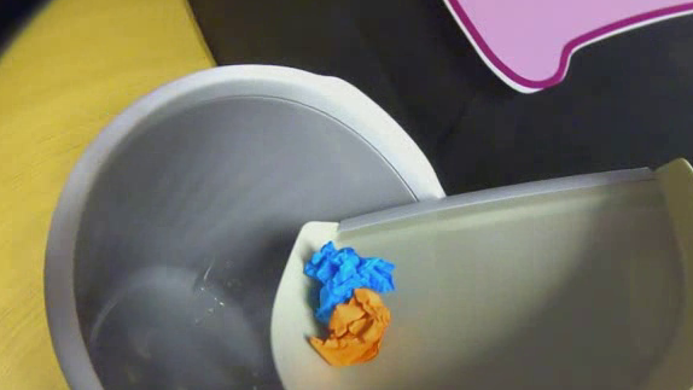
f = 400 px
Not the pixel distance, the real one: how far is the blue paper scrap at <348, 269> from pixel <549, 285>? 101 mm
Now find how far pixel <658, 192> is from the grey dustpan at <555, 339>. The distance is about 95 mm.
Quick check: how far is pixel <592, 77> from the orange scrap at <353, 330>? Around 215 mm.
